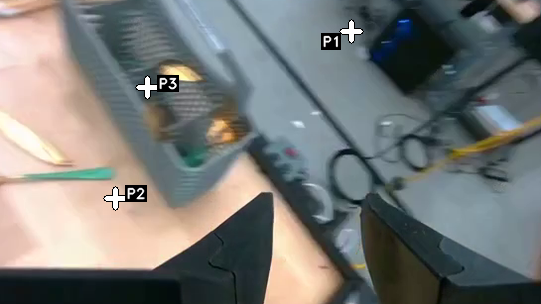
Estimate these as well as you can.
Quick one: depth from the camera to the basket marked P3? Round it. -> Estimated at 0.4 meters.
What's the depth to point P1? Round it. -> I'd say 2.4 meters.
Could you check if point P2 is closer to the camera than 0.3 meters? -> Nope.
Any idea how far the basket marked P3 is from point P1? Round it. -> Roughly 2.3 meters.
